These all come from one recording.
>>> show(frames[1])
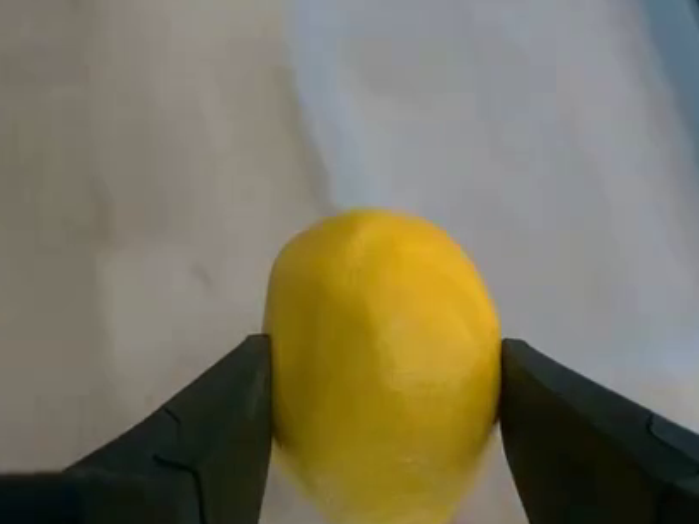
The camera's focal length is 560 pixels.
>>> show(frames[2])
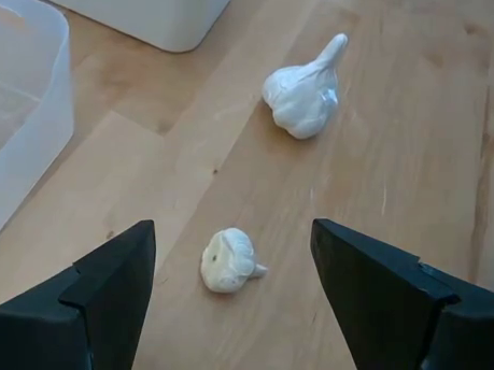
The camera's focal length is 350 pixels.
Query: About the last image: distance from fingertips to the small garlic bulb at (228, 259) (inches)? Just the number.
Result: 3.4
